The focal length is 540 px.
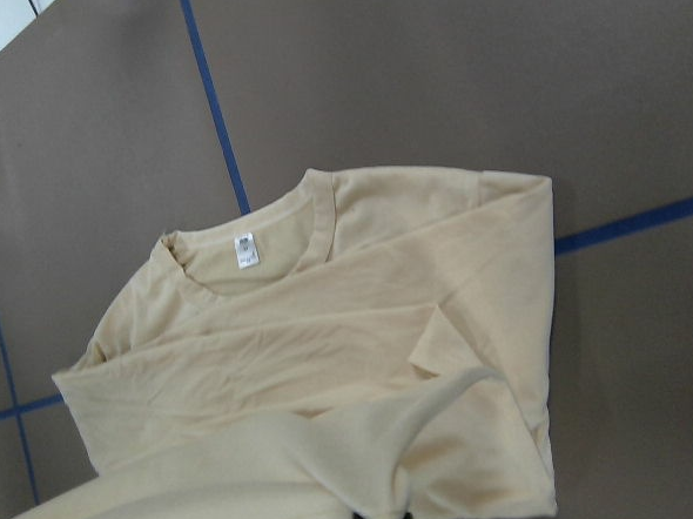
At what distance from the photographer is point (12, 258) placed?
61.5 centimetres

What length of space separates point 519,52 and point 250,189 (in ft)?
0.75

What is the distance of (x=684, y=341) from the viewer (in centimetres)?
30.9

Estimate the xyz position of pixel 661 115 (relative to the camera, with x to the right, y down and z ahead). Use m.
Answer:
(0.178, -0.081, 0.309)

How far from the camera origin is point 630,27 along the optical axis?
1.028 ft

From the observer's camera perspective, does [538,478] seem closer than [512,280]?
Yes

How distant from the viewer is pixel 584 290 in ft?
1.09

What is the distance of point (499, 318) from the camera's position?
1.155 feet

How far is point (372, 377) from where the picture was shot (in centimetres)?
40.1

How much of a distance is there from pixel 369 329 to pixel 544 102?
19.3 cm

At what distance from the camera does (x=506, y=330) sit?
35.0 centimetres

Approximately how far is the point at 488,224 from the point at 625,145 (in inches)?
3.55

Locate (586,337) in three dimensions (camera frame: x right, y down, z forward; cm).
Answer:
(14.6, 4.8, 33.4)

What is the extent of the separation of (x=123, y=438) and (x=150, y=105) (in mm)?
322

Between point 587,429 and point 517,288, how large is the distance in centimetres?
9.5

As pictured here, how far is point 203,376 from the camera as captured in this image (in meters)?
0.48

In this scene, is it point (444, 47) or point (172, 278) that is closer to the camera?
point (444, 47)

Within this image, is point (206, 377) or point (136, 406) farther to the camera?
point (136, 406)

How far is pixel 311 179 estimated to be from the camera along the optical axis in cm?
41.1

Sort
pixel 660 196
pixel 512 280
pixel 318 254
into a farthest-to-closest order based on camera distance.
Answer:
pixel 318 254
pixel 512 280
pixel 660 196

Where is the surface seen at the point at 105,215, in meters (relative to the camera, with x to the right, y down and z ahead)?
(-0.240, -0.044, 0.536)

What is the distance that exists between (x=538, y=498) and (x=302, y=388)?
0.615 ft

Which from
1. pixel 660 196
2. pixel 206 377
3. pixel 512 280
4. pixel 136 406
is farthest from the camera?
pixel 136 406
